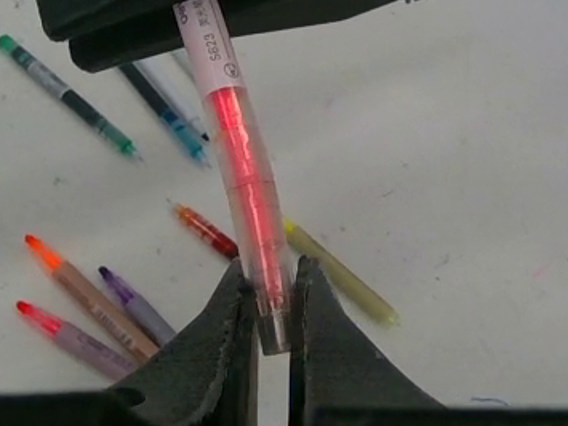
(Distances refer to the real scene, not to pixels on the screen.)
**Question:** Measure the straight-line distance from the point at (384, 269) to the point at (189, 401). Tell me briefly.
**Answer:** ~321 mm

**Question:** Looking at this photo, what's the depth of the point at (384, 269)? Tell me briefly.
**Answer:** The point at (384, 269) sits about 387 mm away.

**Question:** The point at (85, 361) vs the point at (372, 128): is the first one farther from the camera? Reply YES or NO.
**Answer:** NO

